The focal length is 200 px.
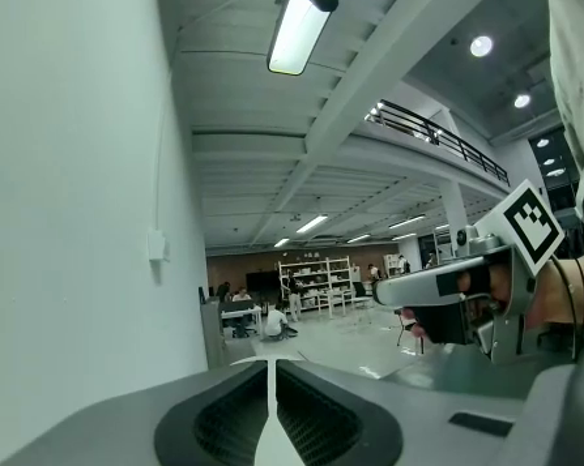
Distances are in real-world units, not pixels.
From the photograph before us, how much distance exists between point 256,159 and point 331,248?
369.0cm

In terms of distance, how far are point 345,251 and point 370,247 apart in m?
0.83

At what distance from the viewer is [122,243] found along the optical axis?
1.062 ft

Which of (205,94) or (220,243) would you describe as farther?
(220,243)

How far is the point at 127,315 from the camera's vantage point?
0.955 feet

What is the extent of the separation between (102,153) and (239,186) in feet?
8.85

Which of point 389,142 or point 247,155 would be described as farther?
point 389,142

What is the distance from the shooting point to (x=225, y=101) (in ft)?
4.73

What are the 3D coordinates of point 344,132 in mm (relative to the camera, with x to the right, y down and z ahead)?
(488, -939, 1773)

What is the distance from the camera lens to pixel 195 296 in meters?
1.24

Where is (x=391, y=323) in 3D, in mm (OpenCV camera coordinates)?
(2408, 2048, 4126)

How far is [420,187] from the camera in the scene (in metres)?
3.63

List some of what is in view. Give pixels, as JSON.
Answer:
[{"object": "long ceiling light", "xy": [301, 26]}]

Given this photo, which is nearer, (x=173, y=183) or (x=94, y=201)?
(x=94, y=201)

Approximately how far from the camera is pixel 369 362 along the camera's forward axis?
102.08 inches

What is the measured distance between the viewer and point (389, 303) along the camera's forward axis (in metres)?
0.18

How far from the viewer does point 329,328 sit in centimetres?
436.0

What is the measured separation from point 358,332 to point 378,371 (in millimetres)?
1588
